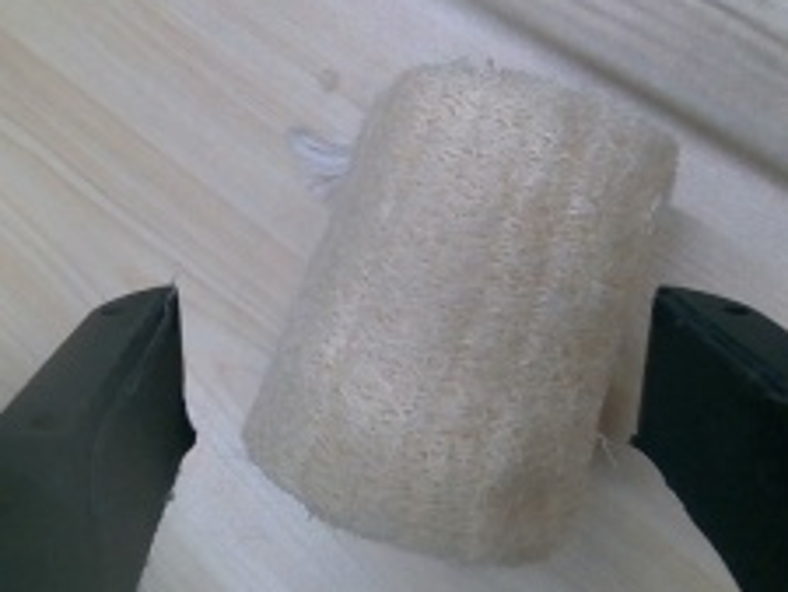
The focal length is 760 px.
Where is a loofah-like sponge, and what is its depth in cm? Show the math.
Position in the image: (422, 429)
Edge pixels: (386, 542), (539, 83)
Size in the image = √((539 − 386)² + (542 − 83)²) = 484 px
Actual size ≈ 7.9 cm
Depth = focal length × actual size ÷ size in the image = 760 × 7.9 ÷ 484 = 12.4 cm
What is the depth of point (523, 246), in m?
0.121
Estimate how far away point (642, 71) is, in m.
0.166
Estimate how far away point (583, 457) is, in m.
0.130
